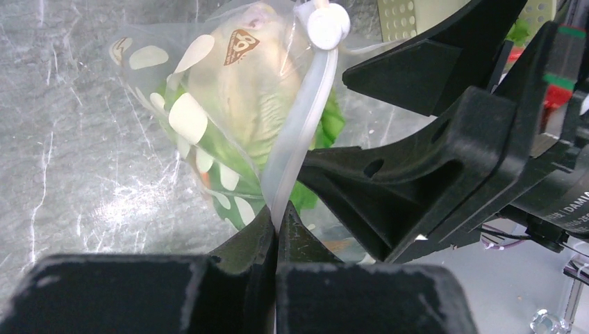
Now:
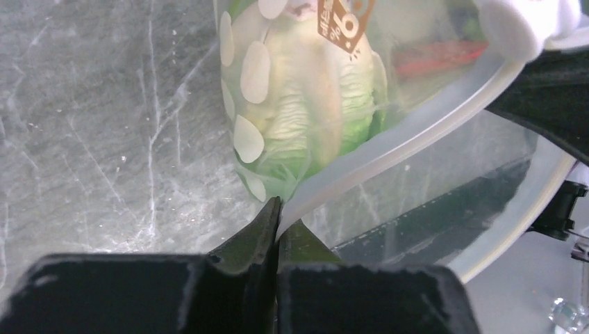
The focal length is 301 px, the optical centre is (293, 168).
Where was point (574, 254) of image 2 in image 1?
[566, 270]
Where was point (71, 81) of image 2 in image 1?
[119, 30]
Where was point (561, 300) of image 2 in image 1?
[545, 311]
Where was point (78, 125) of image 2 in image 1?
[120, 72]
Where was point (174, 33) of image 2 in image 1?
out of view
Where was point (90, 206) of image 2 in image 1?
[122, 149]
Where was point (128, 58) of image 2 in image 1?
[173, 15]
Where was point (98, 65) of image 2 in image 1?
[145, 18]
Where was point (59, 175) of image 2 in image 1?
[98, 116]
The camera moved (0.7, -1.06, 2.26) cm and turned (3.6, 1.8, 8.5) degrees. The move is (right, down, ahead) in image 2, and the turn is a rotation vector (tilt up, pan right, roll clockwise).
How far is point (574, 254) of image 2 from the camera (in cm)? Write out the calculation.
In image 1: (566, 270)
Lens distortion: small
With the camera's turn undone = (566, 270) rotated by (-3.6, -1.8, -8.5) degrees = (567, 247)
Shift in x = 567 - 574 = -7 px, too small to triangulate
Estimated depth ≈ 70.9 cm
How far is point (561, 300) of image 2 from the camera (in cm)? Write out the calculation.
In image 1: (545, 311)
Lens distortion: small
With the camera's turn undone = (545, 311) rotated by (-3.6, -1.8, -8.5) degrees = (556, 292)
Shift in y = 292 - 300 = -8 px, too small to triangulate
Estimated depth ≈ 72.7 cm
